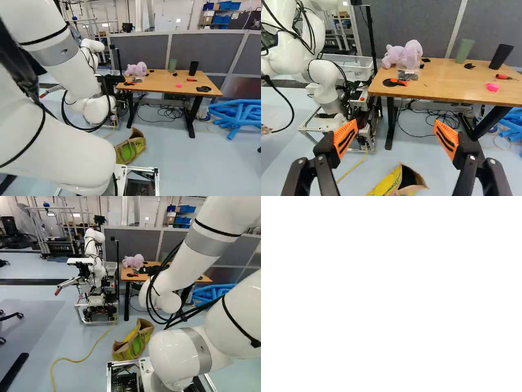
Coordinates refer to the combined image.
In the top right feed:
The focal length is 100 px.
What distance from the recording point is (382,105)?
142.4 centimetres

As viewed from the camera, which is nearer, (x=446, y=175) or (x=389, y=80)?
(x=389, y=80)

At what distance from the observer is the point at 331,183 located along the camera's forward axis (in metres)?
0.082

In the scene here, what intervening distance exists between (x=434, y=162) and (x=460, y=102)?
693mm

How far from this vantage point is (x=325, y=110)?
1.902 feet

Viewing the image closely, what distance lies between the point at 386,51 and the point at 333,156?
1.069 meters

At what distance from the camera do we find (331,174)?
0.089 m

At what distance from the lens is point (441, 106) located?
1351mm

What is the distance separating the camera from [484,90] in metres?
0.527

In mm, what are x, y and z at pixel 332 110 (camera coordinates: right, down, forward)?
(-377, 54, 587)

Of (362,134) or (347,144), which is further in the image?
(362,134)

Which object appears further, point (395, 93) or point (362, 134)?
point (362, 134)

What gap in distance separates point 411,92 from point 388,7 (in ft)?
2.637

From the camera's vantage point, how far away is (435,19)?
829 mm

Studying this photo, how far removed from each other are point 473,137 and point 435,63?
34.15 inches

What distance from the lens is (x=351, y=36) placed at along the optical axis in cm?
232.5

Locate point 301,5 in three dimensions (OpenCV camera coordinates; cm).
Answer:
(-39.8, -40.7, 38.5)

